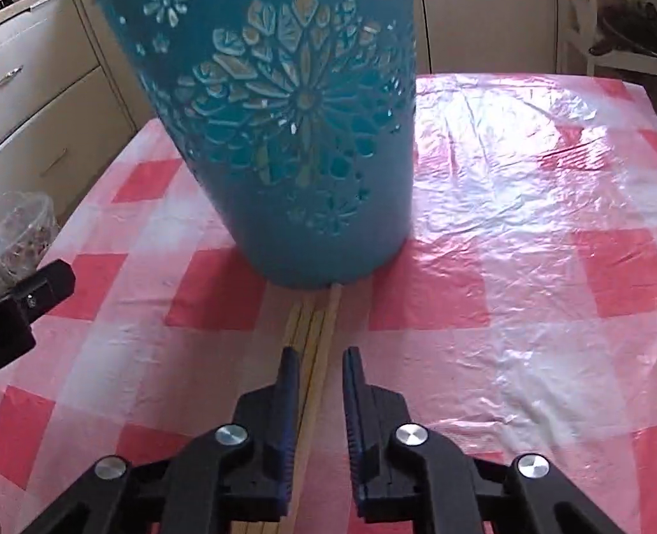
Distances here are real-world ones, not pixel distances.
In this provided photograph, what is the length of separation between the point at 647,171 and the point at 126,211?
1.285 ft

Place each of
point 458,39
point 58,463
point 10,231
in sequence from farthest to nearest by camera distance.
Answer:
point 458,39 > point 10,231 > point 58,463

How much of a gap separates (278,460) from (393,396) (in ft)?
0.120

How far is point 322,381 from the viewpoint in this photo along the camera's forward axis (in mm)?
160

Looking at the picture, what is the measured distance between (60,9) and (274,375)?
1.448m

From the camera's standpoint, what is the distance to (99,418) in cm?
16.0

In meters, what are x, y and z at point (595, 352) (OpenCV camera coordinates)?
(0.115, 0.037, 0.138)

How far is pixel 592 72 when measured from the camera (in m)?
0.641

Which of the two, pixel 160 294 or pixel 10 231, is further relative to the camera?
pixel 10 231

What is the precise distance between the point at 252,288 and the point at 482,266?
0.387 ft

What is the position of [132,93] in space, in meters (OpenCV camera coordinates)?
(-0.726, -0.645, 1.222)

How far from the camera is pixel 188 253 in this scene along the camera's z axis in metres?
0.233

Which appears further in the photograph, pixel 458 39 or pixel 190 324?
pixel 458 39

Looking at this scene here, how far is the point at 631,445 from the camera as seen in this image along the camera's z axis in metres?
0.106

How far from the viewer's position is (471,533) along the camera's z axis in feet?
0.168

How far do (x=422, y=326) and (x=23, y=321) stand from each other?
157mm

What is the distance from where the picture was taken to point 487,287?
0.573ft

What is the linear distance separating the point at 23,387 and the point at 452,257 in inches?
10.26

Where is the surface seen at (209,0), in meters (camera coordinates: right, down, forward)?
(-0.033, -0.075, 0.088)

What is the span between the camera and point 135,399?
0.167 m

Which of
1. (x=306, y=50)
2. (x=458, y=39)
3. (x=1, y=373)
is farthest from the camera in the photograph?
(x=458, y=39)

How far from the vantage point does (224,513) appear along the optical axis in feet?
0.204

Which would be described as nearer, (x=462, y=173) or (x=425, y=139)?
(x=462, y=173)
